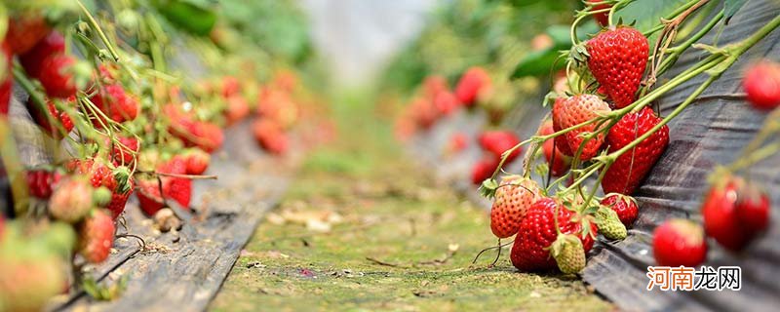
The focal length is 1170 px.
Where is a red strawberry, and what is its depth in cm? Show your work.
Position in the image: (636, 155)
Edge pixels: (616, 192), (651, 109)
Size in the image = √((651 − 616)² + (192 − 109)²) = 90 px
Actual size ≈ 4.0 cm
Distance from the camera = focal length × actual size ÷ size in the image = 1170 × 4.0 ÷ 90 = 52.0 cm
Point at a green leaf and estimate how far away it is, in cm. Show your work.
Position in the image: (551, 53)
Edge pixels: (512, 78), (593, 21)
Size in the image = √((593 − 512)² + (78 − 21)²) = 99 px
Actual size ≈ 5.6 cm
Distance from the camera = focal length × actual size ÷ size in the image = 1170 × 5.6 ÷ 99 = 66.2 cm
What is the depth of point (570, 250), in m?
0.479
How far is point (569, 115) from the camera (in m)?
0.505
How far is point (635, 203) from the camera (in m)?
0.514
